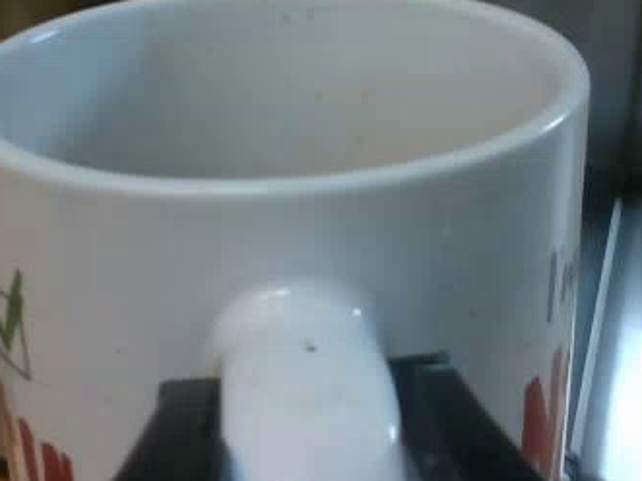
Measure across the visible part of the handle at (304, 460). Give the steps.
Actual span ≈ 1.4 cm
Opposite edges: (232, 466), (404, 454)
Apparent span = √((404 - 232)² + (466 - 454)²) = 172 px
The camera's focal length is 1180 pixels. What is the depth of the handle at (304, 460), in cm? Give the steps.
Depth = focal length · actual span / apparent span = 1180 · 1.4 / 172 = 9.6 cm
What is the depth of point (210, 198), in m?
0.120
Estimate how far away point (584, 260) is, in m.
0.342
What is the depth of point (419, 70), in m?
0.183
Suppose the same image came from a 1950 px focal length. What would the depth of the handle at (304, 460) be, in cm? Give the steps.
Depth = focal length · actual span / apparent span = 1950 · 1.4 / 172 = 15.9 cm
